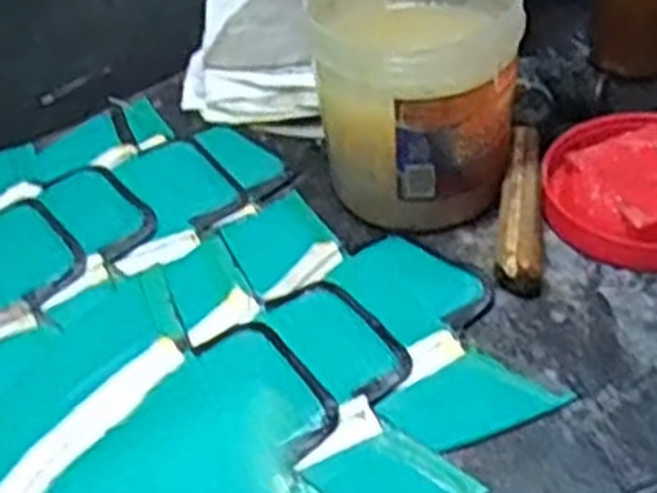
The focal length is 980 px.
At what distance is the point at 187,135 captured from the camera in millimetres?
664

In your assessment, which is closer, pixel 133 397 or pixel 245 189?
pixel 133 397

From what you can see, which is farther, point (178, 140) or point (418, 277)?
point (178, 140)

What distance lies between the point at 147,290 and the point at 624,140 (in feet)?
0.971

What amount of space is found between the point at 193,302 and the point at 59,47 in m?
0.272

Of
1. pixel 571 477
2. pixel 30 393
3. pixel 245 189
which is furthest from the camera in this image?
pixel 245 189

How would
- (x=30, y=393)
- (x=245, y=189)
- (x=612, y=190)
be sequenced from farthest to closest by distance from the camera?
(x=245, y=189) > (x=612, y=190) > (x=30, y=393)

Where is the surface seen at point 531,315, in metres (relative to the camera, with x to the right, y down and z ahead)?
(0.109, 0.037, 0.520)

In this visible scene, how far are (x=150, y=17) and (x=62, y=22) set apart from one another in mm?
69

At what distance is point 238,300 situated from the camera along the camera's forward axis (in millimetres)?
534

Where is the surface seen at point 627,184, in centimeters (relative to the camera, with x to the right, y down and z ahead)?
(17.2, -3.6, 55.4)

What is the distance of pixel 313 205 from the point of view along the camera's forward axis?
601mm

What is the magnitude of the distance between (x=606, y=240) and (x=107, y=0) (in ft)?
1.317

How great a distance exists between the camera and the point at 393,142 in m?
0.532

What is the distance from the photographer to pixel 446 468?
0.450 metres

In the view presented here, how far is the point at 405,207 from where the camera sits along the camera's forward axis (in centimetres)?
56.8

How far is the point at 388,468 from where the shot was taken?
0.452 metres

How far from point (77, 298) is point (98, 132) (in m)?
0.167

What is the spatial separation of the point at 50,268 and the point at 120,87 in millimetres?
231

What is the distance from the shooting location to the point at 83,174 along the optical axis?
2.073 ft

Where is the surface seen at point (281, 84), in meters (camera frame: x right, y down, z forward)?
(-0.031, -0.110, 0.667)

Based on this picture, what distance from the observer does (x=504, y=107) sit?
534mm

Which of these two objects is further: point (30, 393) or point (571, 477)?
point (30, 393)
